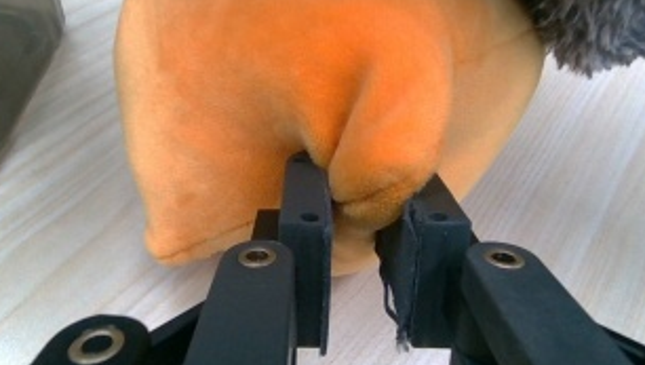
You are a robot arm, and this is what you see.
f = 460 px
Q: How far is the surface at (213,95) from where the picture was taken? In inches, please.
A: 3.7 in
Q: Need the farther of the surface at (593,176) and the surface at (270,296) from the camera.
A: the surface at (593,176)
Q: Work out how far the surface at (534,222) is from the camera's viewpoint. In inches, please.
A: 7.7 in
